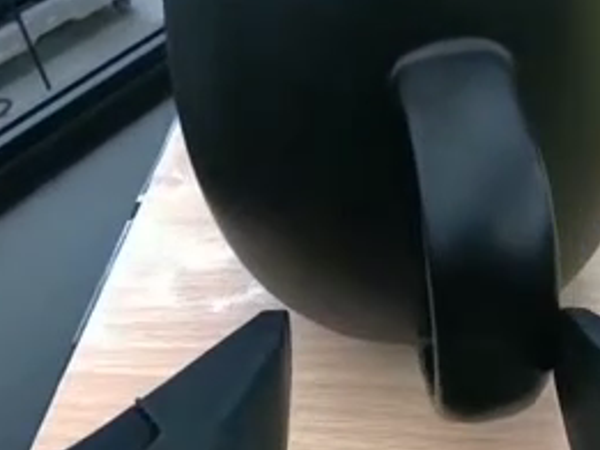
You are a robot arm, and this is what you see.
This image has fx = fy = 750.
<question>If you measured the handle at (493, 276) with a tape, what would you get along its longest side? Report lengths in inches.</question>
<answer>2 inches</answer>
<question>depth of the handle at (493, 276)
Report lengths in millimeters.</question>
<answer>97 millimeters</answer>
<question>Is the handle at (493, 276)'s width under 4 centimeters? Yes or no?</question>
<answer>Yes</answer>
